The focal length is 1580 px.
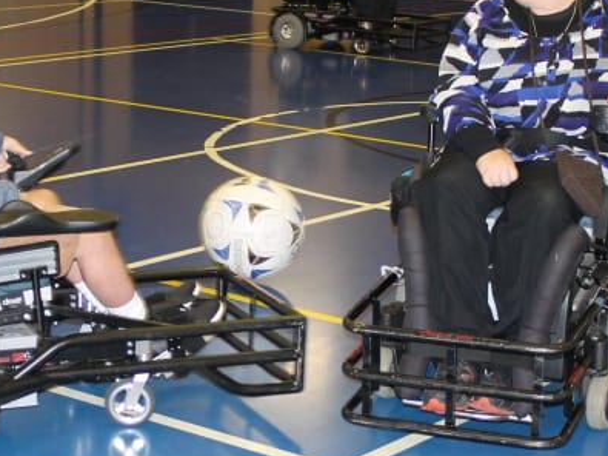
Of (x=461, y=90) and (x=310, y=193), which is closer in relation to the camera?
(x=461, y=90)

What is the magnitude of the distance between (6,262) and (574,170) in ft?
5.63

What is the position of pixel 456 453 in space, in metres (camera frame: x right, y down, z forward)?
(0.45, 0.67, 4.68)

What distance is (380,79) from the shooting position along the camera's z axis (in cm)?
1258

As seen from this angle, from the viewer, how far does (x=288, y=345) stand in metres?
4.88

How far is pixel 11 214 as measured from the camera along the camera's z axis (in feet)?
14.5

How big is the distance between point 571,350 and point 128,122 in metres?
5.86

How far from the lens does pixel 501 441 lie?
4522mm

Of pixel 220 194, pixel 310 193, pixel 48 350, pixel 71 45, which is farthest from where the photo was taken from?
pixel 71 45

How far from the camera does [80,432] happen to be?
15.5 ft

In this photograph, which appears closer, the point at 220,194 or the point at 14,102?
the point at 220,194

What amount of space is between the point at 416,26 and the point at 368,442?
31.3ft

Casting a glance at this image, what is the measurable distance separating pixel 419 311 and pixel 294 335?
1.33 ft

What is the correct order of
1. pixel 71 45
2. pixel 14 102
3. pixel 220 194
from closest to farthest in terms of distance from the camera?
1. pixel 220 194
2. pixel 14 102
3. pixel 71 45

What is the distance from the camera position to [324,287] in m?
6.39

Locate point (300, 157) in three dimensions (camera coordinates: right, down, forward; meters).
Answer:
(-0.02, -0.40, 9.09)

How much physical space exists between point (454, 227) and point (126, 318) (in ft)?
3.37

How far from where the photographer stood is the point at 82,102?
10717 mm

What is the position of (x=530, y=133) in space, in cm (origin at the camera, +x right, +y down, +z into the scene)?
(70, -29, 497)

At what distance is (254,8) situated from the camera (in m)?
17.4

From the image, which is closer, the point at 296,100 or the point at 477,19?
the point at 477,19

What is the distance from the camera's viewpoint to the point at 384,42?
14101 millimetres

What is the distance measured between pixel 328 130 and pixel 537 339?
5536 millimetres
